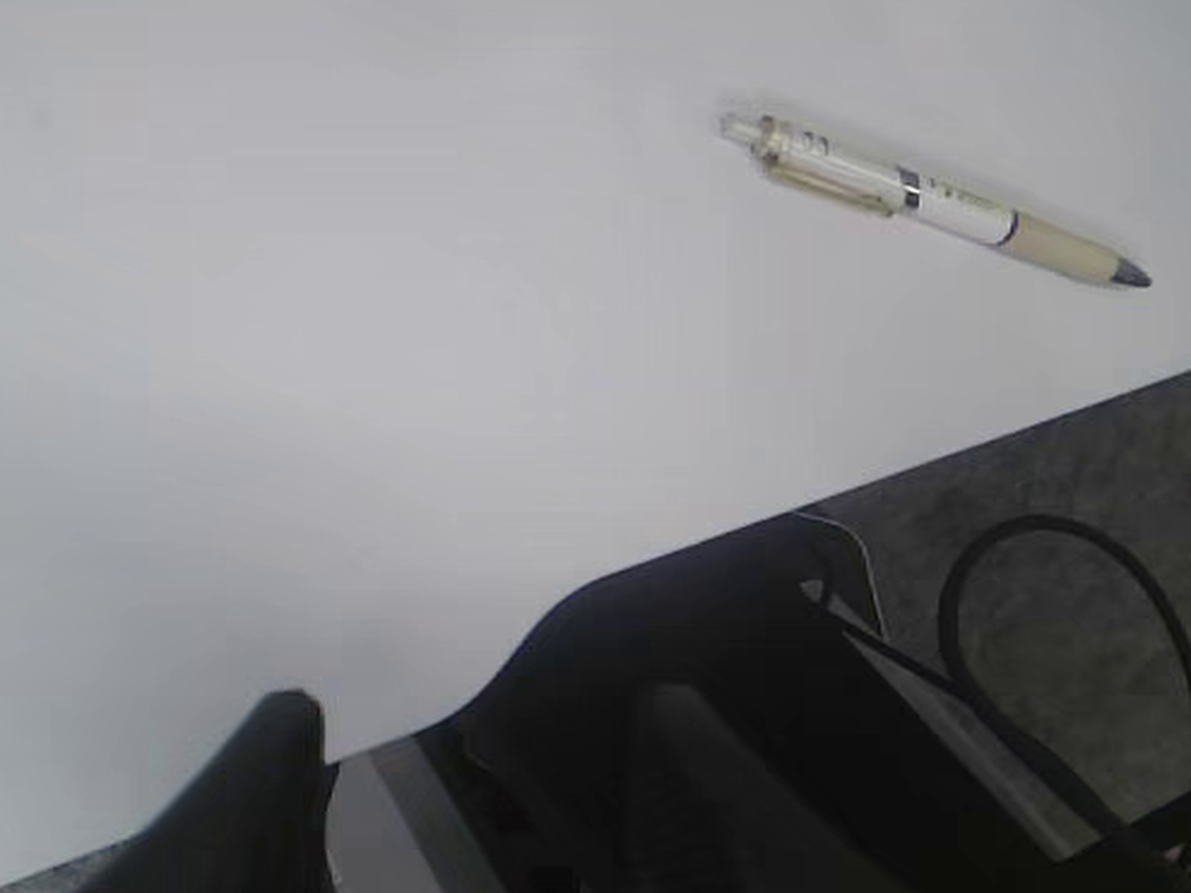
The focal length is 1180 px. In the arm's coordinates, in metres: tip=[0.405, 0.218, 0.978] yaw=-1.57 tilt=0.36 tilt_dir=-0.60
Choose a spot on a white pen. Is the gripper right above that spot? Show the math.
White pen: at (927, 200)
Going straight down, the gripper lands at: (312, 526)
Offset right in the picture ≈ 0.181 m
Offset up in the picture ≈ 0.093 m
Picture right, in the arm's axes = (cos(yaw), sin(yaw)) = (cos(-1.57), sin(-1.57)) = (0.001, -1.000)
Picture up, in the arm's axes = (-sin(yaw), cos(yaw)) = (1.000, 0.001)
Move = offset right · picture right + offset up · picture up = 0.181 · (0.001, -1.000) + 0.093 · (1.000, 0.001) = (0.093, -0.181) m
New position = tip + move = (0.405, 0.218) + (0.093, -0.181) = (0.498, 0.037) m
Distance to move = √(0.093² + (-0.181)²) = 0.203 m
Lined up (within 0.02 m)? 0.203 ≥ 0.02, so no
